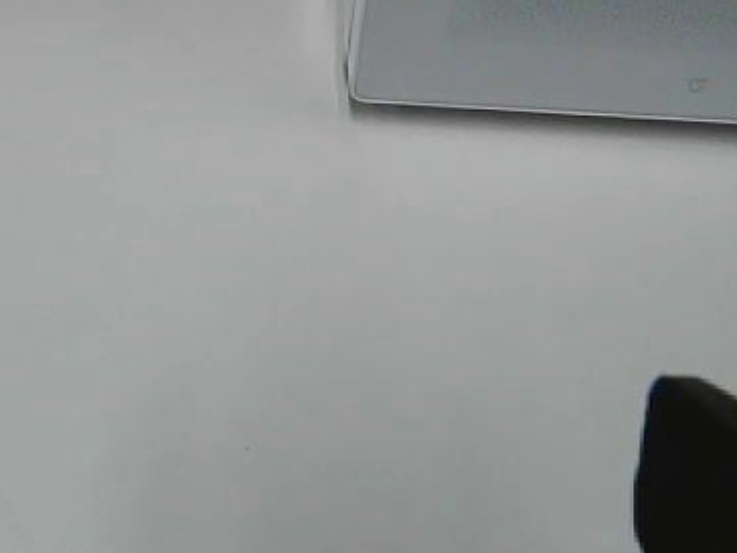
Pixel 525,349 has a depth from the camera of 0.447 m.
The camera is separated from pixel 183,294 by 0.448 m.
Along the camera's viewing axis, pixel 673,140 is 0.538 m out.
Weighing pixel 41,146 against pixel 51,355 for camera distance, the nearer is pixel 51,355.
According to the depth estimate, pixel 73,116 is 0.514 m from the camera.
